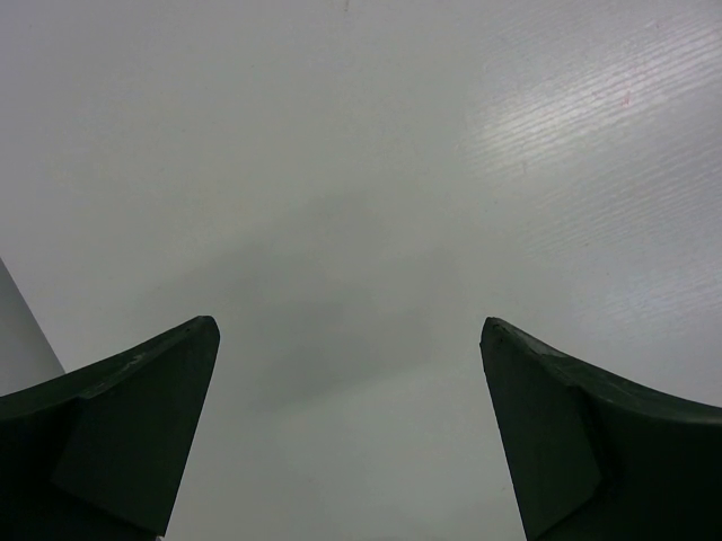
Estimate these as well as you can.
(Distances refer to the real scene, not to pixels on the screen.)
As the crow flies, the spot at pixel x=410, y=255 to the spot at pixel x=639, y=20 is 0.200 m.
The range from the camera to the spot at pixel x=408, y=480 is 0.356 m.
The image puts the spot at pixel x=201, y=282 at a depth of 0.349 m.
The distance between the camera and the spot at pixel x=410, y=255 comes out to 0.317 m.
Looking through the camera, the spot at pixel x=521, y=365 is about 0.111 m away.
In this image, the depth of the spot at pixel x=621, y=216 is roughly 0.288 m.
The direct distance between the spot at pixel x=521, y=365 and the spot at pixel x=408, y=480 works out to 0.285 m.
